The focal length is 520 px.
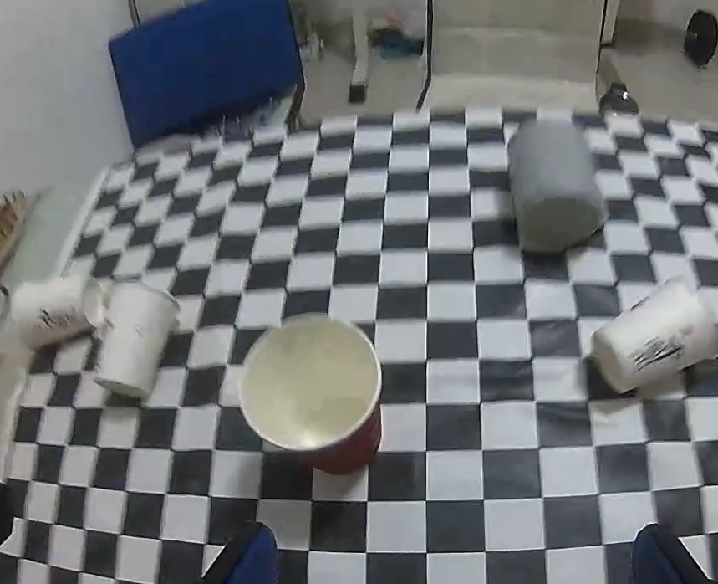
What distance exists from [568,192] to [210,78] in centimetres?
107.7

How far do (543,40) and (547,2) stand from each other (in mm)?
103

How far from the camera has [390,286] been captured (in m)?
0.484

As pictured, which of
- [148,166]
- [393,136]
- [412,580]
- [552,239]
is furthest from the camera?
[148,166]

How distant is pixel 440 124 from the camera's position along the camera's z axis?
0.616 meters

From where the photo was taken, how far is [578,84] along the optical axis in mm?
1148

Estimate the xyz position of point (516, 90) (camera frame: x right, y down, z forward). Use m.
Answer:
(0.358, -0.507, 1.161)

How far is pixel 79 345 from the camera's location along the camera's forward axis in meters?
0.519

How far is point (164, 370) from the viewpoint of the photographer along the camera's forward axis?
0.476 m

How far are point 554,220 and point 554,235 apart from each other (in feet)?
0.065

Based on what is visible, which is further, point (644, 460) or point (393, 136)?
point (393, 136)

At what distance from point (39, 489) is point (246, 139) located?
48.6 cm

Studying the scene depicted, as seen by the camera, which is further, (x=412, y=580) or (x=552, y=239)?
(x=552, y=239)

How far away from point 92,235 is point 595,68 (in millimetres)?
1137

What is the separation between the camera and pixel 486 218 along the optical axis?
514 mm

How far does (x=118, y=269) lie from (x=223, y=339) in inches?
7.74

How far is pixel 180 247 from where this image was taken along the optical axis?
568 mm

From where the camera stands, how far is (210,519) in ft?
1.263

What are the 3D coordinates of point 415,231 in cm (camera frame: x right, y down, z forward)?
(5.6, -6.2, 51.9)

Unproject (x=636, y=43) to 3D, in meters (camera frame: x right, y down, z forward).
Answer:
(1.274, -1.312, 2.087)

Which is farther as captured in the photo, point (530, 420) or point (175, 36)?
point (175, 36)

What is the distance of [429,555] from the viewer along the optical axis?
1.118 ft

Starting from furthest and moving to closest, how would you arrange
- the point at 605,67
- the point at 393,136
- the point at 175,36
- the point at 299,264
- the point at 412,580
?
the point at 605,67
the point at 175,36
the point at 393,136
the point at 299,264
the point at 412,580
